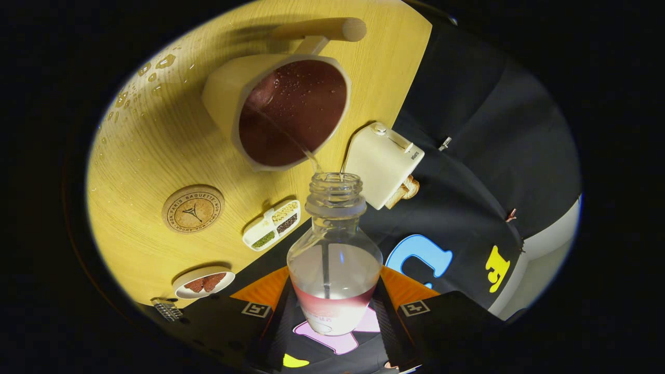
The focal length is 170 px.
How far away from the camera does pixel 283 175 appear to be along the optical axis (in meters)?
0.289

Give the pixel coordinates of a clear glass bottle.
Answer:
[335, 259]

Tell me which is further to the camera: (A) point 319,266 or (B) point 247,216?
(B) point 247,216

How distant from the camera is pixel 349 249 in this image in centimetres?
9.3

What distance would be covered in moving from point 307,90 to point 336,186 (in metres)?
0.083

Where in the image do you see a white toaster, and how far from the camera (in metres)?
(383, 163), 0.356 metres

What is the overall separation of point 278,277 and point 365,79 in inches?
13.73

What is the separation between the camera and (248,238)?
0.921 feet

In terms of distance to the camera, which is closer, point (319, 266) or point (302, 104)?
point (319, 266)

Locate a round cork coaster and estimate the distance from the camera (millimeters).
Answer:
[193,209], 148 millimeters

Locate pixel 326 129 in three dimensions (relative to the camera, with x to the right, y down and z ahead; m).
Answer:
(-0.007, -0.051, 0.110)

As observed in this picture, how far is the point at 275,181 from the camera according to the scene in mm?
280

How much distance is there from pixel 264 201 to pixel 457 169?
1.041m

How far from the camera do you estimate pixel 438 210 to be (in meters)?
0.724

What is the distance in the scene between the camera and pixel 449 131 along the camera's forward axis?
753 mm

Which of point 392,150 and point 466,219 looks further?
point 466,219

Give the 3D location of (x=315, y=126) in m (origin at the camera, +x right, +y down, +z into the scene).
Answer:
(-0.015, -0.055, 0.112)

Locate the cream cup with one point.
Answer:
(291,111)

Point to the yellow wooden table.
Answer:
(150,156)

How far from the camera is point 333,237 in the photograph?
0.095 metres

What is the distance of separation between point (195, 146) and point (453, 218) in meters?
0.963

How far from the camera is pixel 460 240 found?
66.2cm
